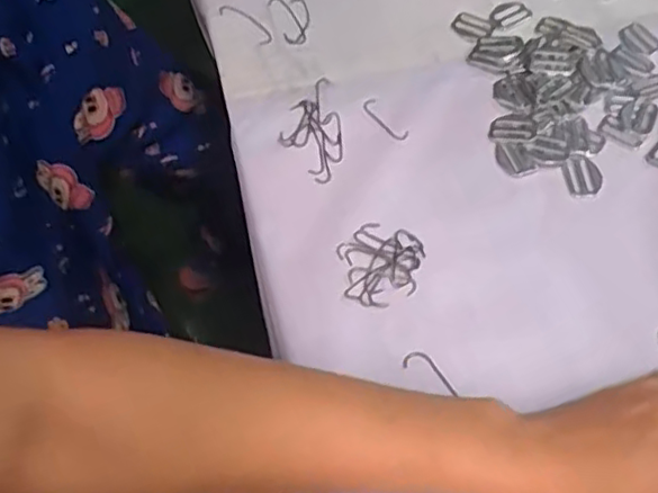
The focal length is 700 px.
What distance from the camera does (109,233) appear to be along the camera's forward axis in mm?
713

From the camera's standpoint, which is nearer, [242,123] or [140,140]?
[242,123]

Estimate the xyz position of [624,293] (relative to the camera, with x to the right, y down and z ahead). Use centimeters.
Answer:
(17.8, 2.8, 40.9)

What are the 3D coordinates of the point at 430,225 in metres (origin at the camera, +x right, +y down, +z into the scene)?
(0.065, -0.013, 0.446)

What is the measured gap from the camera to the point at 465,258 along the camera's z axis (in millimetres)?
432

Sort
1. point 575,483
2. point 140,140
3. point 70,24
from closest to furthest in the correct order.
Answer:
point 575,483 → point 70,24 → point 140,140

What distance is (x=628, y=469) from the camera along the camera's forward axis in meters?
0.293

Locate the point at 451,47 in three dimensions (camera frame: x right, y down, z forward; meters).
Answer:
(0.093, -0.151, 0.529)

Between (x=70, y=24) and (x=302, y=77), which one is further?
(x=70, y=24)

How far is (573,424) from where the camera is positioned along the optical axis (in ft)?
1.026

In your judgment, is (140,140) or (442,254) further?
(140,140)

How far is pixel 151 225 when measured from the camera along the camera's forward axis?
3.513ft

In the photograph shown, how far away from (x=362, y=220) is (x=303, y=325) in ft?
0.257

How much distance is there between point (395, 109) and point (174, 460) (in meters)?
0.297

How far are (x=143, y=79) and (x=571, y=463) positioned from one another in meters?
0.598

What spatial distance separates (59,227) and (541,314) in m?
0.441

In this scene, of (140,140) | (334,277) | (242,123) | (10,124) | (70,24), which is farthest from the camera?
(140,140)

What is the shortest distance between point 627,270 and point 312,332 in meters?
0.196

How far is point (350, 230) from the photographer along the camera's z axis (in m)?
0.442

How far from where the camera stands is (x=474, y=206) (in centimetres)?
45.2

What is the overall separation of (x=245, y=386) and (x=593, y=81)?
34.8 cm

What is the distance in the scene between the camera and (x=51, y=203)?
646 mm

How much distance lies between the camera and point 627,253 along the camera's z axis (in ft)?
1.389
